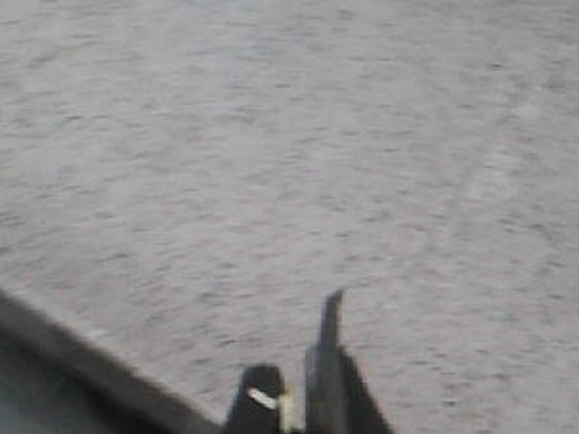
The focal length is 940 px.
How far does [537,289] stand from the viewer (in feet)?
1.05

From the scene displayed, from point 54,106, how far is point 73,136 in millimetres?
17

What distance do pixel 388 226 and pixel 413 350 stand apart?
0.155 feet

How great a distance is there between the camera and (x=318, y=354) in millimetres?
116

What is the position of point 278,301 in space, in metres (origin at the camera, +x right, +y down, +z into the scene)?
(-0.004, 0.028, 0.312)

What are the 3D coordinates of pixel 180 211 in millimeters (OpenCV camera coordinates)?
(-38, -2, 330)

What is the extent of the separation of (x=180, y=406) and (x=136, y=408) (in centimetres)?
2.9

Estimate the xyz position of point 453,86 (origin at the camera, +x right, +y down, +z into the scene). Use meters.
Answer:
(0.064, -0.051, 0.366)

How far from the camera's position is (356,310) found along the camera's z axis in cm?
31.2

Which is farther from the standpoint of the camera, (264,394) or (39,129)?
(39,129)

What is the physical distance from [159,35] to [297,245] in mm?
110

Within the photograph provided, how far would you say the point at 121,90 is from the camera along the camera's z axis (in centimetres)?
35.7

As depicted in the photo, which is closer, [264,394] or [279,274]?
[264,394]

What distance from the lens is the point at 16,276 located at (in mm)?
313

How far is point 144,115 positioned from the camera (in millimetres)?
351

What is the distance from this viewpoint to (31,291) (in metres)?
0.31

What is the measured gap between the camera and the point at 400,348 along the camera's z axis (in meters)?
0.30

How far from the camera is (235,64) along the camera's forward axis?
0.37m

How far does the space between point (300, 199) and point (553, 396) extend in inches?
4.18

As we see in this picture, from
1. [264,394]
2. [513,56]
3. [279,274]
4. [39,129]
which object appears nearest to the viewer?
[264,394]

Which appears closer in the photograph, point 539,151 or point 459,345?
point 459,345

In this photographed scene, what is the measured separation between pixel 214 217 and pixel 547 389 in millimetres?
123

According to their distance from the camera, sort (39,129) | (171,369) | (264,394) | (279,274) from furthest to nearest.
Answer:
(39,129)
(279,274)
(171,369)
(264,394)
